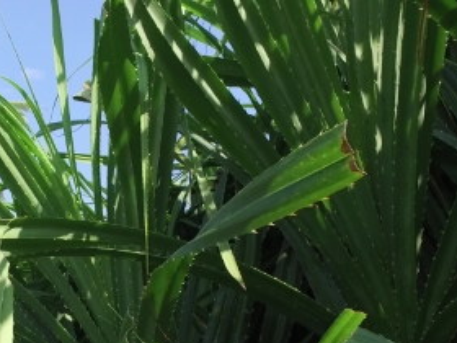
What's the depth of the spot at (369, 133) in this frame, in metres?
1.69 meters
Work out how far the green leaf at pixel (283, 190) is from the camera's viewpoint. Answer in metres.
1.48 meters
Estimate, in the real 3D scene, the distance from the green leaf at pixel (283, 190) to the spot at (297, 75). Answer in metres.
0.26 meters
